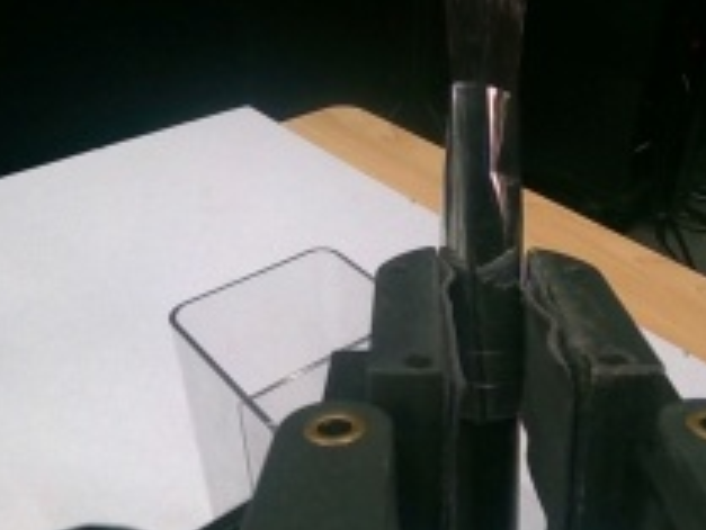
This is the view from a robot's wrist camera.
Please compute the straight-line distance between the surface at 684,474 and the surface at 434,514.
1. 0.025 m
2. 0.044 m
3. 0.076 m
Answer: 1
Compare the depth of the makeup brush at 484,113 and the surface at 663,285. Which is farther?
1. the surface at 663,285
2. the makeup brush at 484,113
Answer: 1
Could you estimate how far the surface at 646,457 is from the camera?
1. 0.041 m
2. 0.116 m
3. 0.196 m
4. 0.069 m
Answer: 4
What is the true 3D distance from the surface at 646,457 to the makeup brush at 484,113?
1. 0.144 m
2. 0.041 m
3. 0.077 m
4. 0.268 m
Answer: 2
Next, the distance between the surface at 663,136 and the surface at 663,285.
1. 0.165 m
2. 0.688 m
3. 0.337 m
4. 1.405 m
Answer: 4
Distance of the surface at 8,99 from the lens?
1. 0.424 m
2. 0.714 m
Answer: 2
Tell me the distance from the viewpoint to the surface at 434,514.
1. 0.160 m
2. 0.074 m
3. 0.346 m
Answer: 2
